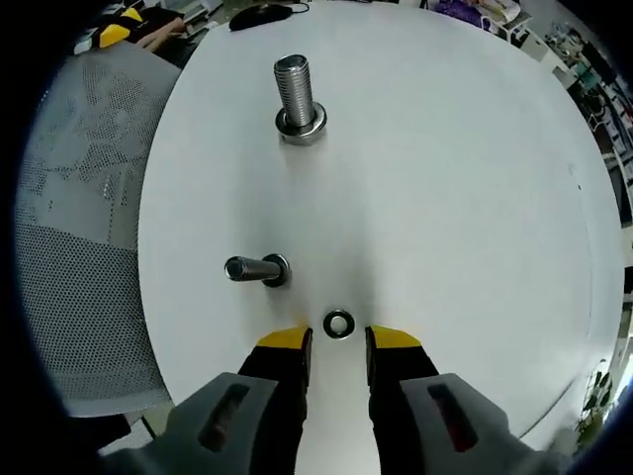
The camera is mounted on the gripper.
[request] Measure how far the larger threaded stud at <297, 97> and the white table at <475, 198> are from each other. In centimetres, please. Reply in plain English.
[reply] Between the larger threaded stud at <297, 97> and the white table at <475, 198>, the distance is 15.1 cm.
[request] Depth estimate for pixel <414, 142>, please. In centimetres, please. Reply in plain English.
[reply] In camera coordinates, pixel <414, 142> has a depth of 14.7 cm.
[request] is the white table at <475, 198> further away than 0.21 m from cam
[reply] No.
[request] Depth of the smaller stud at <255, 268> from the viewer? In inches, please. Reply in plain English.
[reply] From the lens, the smaller stud at <255, 268> is about 3.2 in away.
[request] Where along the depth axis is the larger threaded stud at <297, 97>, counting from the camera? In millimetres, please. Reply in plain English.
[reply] The larger threaded stud at <297, 97> sits 102 mm from the camera.
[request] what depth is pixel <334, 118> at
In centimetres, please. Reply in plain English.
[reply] The camera sees pixel <334, 118> at a depth of 15.1 cm.
